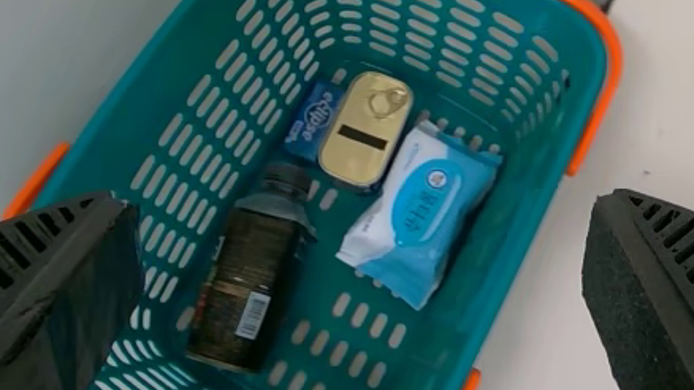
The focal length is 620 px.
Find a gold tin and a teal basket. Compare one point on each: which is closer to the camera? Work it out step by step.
Gold tin: pixel (368, 130), depth ≈ 53.1 cm
Teal basket: pixel (512, 235), depth ≈ 35.5 cm
Depths: 35.5 < 53.1
Answer: teal basket
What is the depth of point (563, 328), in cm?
39.2
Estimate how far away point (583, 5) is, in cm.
41.4
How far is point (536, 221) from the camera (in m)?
0.352
